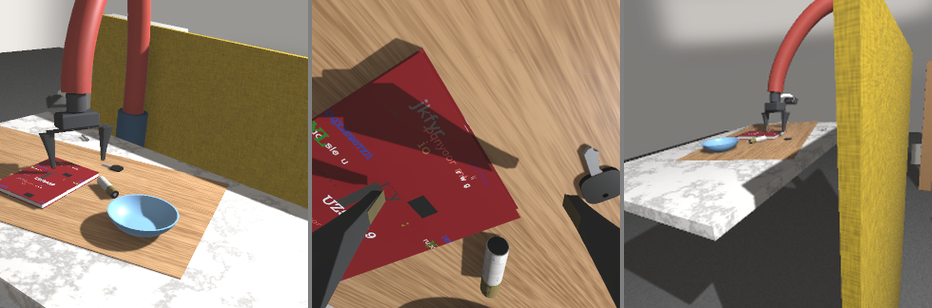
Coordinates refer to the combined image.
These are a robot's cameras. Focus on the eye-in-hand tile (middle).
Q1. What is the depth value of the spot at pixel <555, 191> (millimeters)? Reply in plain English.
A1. Approximately 154 mm.

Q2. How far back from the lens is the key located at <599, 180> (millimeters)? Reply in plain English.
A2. 144 mm or so.

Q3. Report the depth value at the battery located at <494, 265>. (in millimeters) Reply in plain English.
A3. Roughly 173 mm.

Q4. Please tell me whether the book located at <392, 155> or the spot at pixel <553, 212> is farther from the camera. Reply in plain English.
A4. The spot at pixel <553, 212> is more distant.

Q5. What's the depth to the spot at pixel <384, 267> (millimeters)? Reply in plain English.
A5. About 207 mm from the camera.

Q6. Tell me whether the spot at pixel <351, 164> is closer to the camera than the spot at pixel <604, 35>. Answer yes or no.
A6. no

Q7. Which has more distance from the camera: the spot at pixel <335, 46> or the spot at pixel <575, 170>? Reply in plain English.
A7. The spot at pixel <575, 170> is the farther one.

